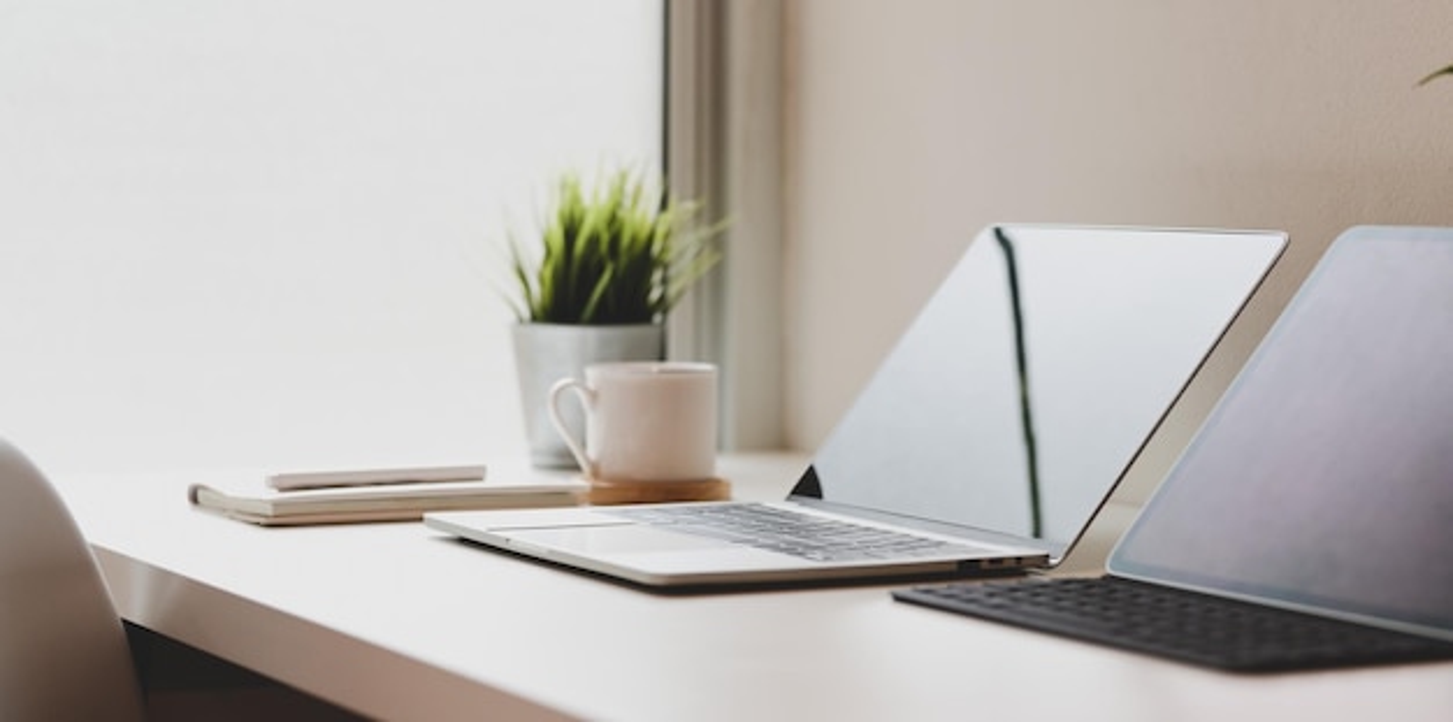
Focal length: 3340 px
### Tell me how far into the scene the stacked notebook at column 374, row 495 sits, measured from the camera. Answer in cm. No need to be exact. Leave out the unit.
177

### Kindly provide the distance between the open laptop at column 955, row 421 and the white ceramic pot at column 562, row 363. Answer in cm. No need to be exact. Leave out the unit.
36

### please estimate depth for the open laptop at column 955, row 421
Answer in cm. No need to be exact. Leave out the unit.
174

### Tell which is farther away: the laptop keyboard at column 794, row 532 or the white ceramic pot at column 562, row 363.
white ceramic pot

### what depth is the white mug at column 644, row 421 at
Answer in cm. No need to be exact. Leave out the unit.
186

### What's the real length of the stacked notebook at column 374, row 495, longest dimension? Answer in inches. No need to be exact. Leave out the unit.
8

